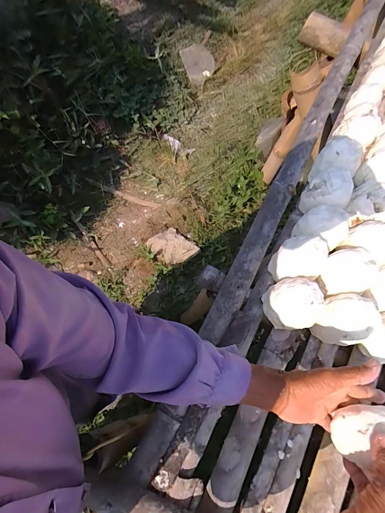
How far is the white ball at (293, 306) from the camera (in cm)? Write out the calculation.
Endpoints: (261, 301), (324, 301)
Physical size: about 10.7 cm
Apparent size = 324 - 261 = 63 px
Focal length: about 280 px
Distance from the camera = focal length * physical size / apparent size = 280 * 10.7 / 63 = 47.6 cm
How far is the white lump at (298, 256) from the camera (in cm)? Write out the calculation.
Endpoints: (271, 258), (327, 258)
Physical size: about 10.1 cm
Apparent size = 327 - 271 = 56 px
Distance from the camera = focal length * physical size / apparent size = 280 * 10.1 / 56 = 50.5 cm
